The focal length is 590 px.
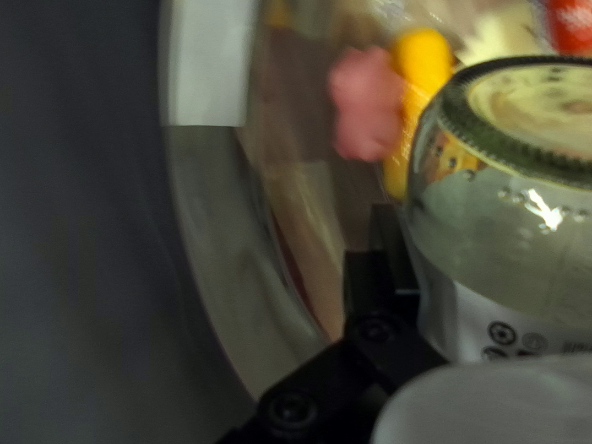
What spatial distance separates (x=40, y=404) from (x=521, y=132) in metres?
0.29

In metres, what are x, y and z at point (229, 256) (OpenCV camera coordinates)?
(-0.036, 0.019, 0.318)

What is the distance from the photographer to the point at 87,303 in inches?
13.85

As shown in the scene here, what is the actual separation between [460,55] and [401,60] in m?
0.07

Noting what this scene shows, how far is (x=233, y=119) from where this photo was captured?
1.074 feet

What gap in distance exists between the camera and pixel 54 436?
309 millimetres

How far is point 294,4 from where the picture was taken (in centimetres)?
48.2

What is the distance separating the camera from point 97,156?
0.40 meters

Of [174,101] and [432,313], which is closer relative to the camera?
[432,313]

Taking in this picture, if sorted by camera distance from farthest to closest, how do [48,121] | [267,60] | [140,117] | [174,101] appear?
[267,60]
[140,117]
[48,121]
[174,101]

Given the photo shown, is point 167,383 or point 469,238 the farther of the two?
point 167,383

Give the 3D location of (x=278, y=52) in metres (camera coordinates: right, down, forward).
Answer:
(-0.015, -0.143, 0.496)

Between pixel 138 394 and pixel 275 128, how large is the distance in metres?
0.25

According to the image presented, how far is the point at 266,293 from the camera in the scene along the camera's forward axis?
342 mm

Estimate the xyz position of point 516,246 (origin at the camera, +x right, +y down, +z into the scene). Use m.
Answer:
(0.040, 0.004, 0.105)

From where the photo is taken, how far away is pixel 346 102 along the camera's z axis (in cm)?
39.0

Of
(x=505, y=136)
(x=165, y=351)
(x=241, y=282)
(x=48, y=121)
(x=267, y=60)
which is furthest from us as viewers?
(x=267, y=60)

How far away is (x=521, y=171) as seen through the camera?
102 mm

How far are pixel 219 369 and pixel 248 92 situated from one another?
0.21 m

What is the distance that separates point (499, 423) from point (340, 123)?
13.58 inches

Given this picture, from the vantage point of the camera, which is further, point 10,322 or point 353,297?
point 10,322

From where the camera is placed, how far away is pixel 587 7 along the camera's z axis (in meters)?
0.32

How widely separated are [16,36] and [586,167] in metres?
0.37
